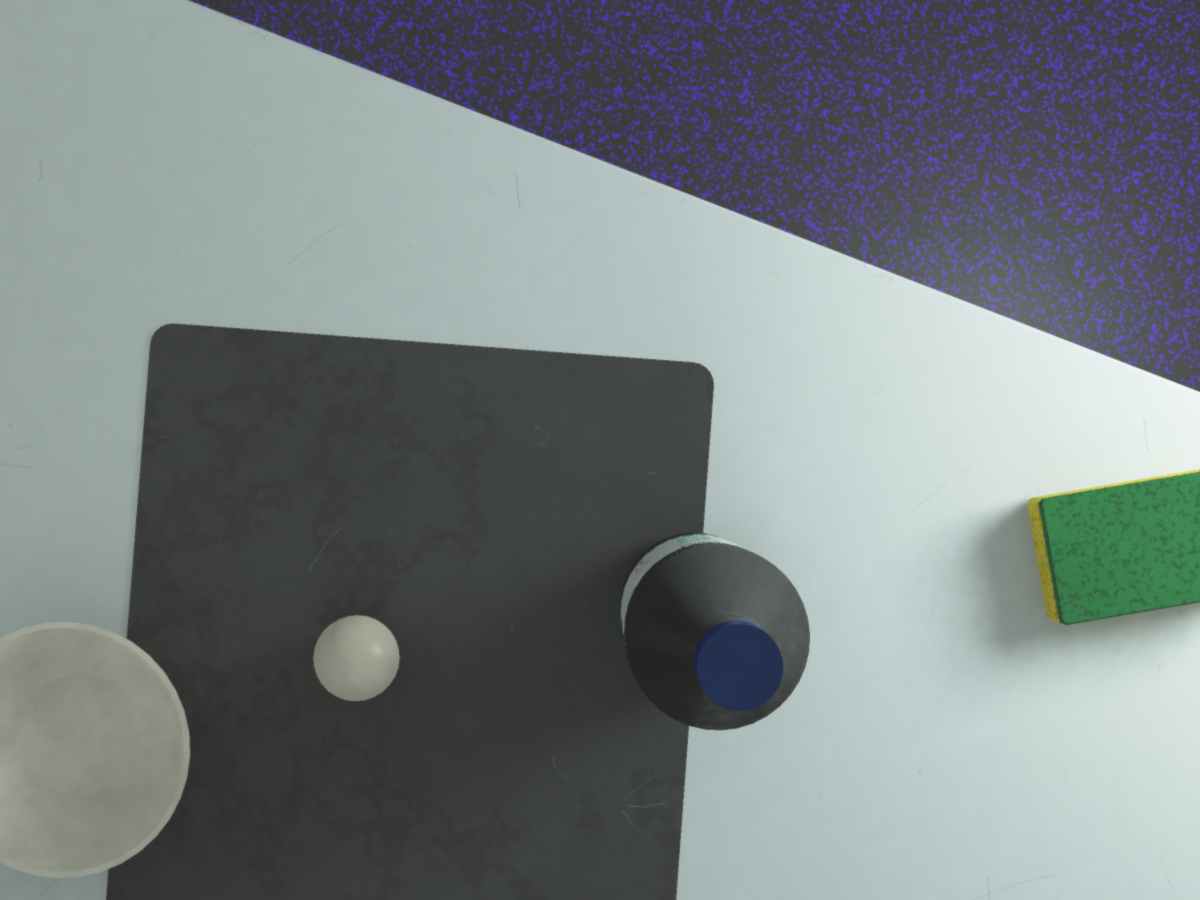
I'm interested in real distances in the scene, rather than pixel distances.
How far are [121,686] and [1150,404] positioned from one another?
21.67 inches

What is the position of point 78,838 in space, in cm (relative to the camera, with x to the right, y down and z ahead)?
(-26.4, 19.7, 89.2)

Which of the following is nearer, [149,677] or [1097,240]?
[149,677]

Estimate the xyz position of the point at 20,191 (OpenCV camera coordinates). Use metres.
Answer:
(-0.301, -0.134, 0.915)

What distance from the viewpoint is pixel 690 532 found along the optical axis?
91.0 cm

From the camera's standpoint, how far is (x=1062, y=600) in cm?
88.1

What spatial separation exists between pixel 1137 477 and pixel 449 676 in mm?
370

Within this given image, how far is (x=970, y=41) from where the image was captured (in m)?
1.680

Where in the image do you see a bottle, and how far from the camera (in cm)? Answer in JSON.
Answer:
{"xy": [713, 631], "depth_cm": 61.4}

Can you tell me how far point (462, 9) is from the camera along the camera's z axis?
5.513 ft

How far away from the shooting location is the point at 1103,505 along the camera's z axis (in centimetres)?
88.2

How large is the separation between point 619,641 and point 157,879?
26.8 centimetres

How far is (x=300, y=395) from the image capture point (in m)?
0.912

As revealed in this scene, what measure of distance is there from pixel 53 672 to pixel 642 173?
919mm

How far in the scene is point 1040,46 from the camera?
168.0 centimetres

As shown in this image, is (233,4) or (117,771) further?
(233,4)

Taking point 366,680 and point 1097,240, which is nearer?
point 366,680

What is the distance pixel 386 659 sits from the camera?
87.5 cm
